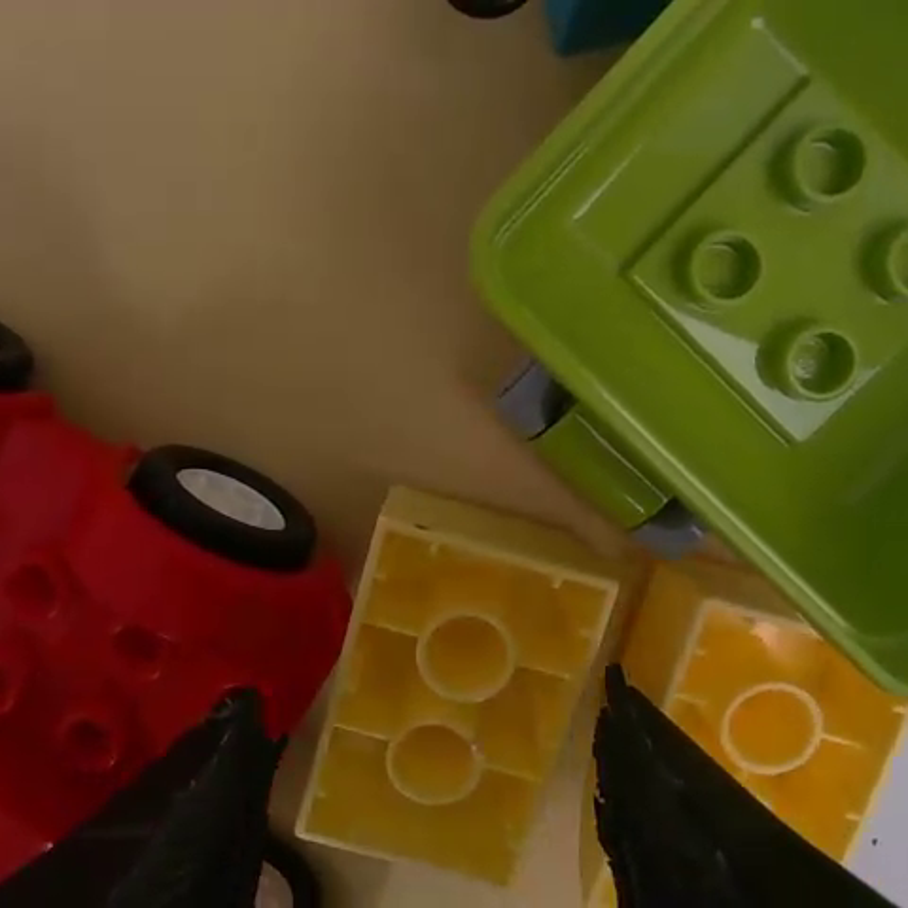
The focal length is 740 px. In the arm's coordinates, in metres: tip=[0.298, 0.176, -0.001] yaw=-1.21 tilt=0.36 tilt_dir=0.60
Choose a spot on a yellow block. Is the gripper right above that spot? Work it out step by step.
Yellow block: pixel (466, 663)
Where the gripper would land: (430, 719)
Offset right in the image ≈ 0.004 m
Offset up in the image ≈ 0.008 m
Image right, in the arm's axes = (cos(yaw), sin(yaw)) = (cos(-1.21), sin(-1.21)) = (0.353, -0.936)
Image up, in the arm's axes = (-sin(yaw), cos(yaw)) = (0.936, 0.353)
Move = offset right · image right + offset up · image up = 0.004 · (0.353, -0.936) + 0.008 · (0.936, 0.353) = (0.009, -0.001) m
New position = tip + move = (0.298, 0.176) + (0.009, -0.001) = (0.307, 0.175) m
Distance to move = √(0.009² + (-0.001)²) = 0.009 m
Lined up (within 0.02 m)? 0.009 < 0.02, so yes
